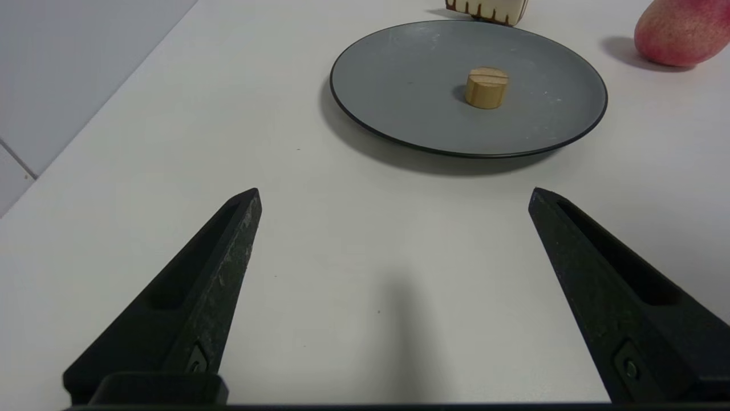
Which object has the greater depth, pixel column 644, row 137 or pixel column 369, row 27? Pixel column 369, row 27
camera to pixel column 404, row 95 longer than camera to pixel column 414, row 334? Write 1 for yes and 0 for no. 1
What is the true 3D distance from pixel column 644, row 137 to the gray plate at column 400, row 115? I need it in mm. Approximately 188 mm
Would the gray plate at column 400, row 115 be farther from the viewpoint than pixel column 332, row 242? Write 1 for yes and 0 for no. 1
